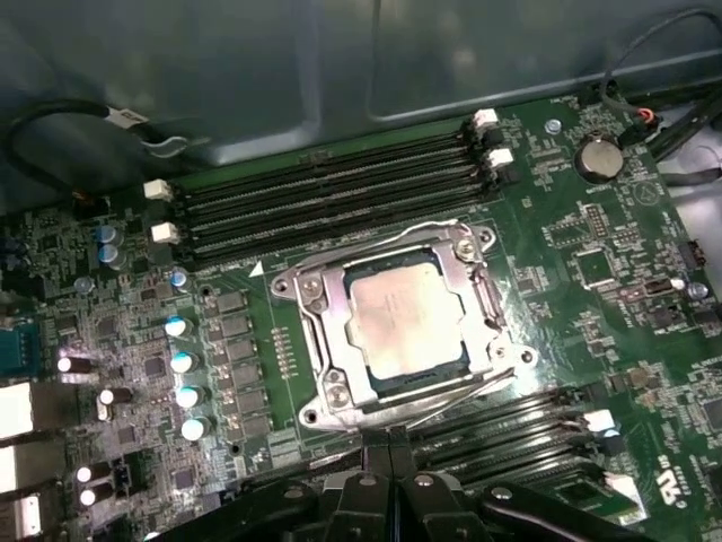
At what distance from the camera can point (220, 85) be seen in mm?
165

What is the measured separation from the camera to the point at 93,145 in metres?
0.172

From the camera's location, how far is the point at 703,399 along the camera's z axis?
19.0cm

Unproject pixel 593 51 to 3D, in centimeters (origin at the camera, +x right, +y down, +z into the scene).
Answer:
(10.7, -10.2, 20.1)

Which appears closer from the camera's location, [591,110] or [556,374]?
[556,374]

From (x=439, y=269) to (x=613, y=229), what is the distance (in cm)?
8.8

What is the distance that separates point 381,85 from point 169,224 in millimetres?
104

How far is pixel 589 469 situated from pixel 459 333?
0.237 feet

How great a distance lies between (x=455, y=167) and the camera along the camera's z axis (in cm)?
21.0

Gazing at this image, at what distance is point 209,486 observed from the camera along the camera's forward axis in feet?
0.569

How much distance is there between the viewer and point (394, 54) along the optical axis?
0.169 meters

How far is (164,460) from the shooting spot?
0.175 m

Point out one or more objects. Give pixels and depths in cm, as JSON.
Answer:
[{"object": "coin battery", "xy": [598, 155], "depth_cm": 21.0}, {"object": "cpu cover", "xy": [325, 338], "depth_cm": 18.5}]

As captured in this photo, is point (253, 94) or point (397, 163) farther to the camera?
point (397, 163)

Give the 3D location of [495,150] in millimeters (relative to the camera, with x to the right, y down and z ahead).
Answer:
(60, -55, 195)

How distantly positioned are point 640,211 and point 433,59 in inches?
4.83

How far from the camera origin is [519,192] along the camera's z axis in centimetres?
21.1

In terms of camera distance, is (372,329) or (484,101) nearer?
(372,329)
